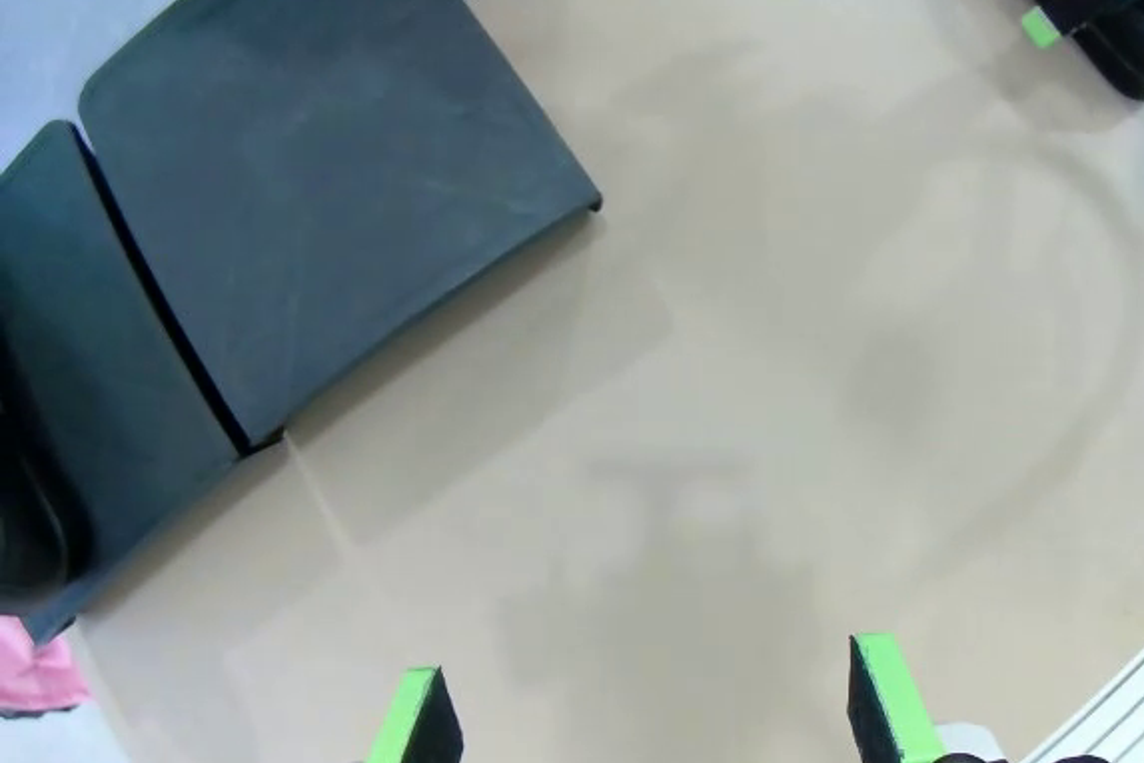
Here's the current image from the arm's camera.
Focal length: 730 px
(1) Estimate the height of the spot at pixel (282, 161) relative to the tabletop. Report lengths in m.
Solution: about 0.085 metres
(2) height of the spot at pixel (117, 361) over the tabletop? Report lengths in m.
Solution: about 0.080 metres
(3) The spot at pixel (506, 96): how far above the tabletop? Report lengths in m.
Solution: about 0.076 metres
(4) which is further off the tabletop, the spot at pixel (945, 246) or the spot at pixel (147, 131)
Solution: the spot at pixel (147, 131)
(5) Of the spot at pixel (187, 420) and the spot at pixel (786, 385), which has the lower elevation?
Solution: the spot at pixel (786, 385)
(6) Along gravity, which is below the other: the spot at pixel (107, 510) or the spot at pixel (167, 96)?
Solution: the spot at pixel (107, 510)
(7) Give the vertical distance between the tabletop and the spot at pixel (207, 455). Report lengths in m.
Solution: about 0.063 metres
